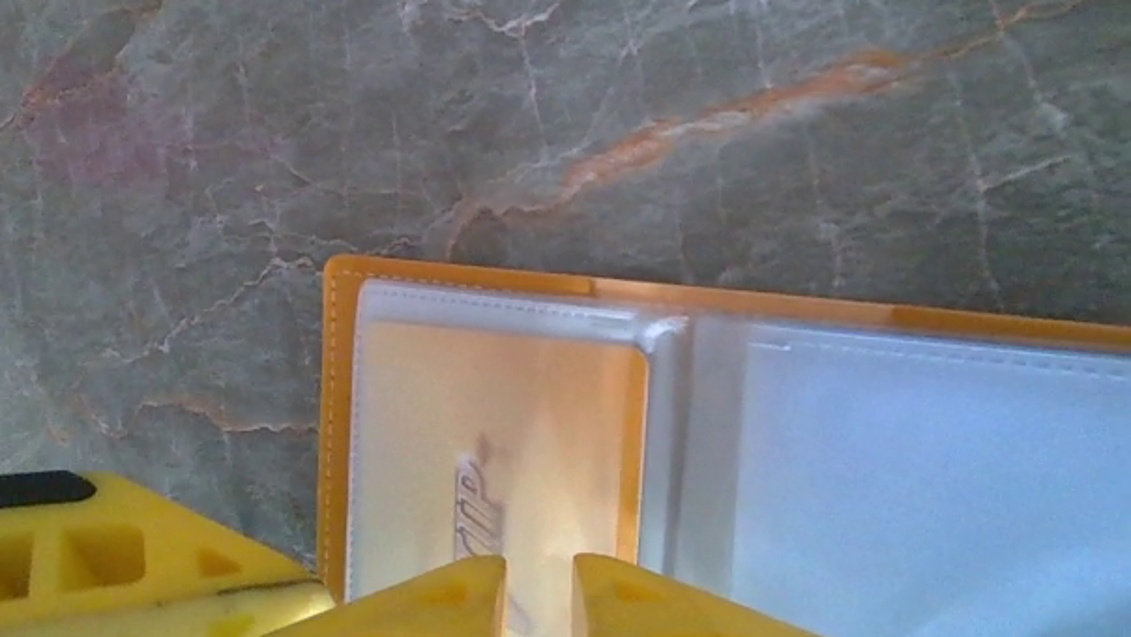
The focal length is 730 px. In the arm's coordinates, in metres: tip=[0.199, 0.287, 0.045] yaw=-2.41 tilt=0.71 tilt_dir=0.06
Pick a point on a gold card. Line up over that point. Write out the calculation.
Gold card: pixel (497, 441)
Going straight down, the gripper lands at: (631, 535)
Error right in the picture ≈ -0.025 m
Error up in the picture ≈ 0.012 m
Picture right, in the arm's axes = (cos(yaw), sin(yaw)) = (cos(-2.41), sin(-2.41)) = (-0.744, -0.668)
Picture up, in the arm's axes = (-sin(yaw), cos(yaw)) = (0.668, -0.744)
Move = error right × picture right + error up × picture up = -0.025 × (-0.744, -0.668) + 0.012 × (0.668, -0.744) = (0.027, 0.008) m
New position = tip + move = (0.199, 0.287) + (0.027, 0.008) = (0.226, 0.295) m
Distance to move = √(0.027² + 0.008²) = 0.028 m
Lined up to begin with (within 0.02 m)? 0.028 ≥ 0.02, so no
